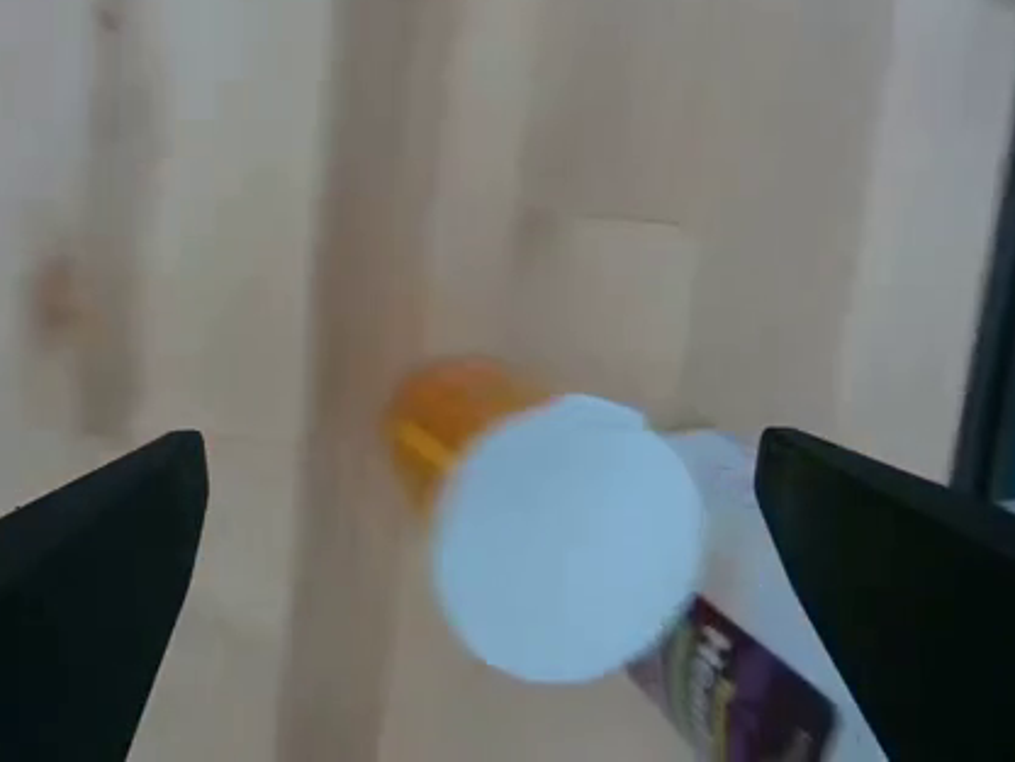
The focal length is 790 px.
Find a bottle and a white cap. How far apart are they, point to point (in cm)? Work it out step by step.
Bottle: at (607, 566), depth ~ 12.8 cm
White cap: at (568, 529), depth ~ 12.5 cm
Difference across the image ~ 1.0 cm
Depth difference = 12.8 - 12.5 = 0.3 cm
Distance = sqrt(difference across the image**2 + depth difference**2) = sqrt(1.0**2 + 0.3**2) = 1.0 cm
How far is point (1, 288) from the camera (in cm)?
15.9
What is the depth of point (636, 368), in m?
0.196
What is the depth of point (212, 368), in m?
0.171
